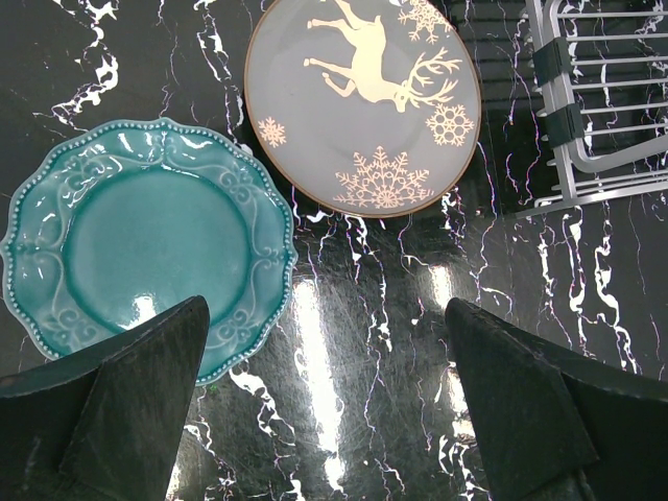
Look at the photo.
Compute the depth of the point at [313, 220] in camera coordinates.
359 millimeters

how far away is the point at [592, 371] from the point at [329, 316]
285 millimeters

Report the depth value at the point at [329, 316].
358 millimeters

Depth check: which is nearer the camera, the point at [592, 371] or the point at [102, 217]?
The point at [592, 371]

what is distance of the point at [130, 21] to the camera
327 millimeters

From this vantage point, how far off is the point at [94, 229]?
304 millimeters

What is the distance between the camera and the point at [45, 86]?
309 millimeters

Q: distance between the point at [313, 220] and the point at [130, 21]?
220 millimeters

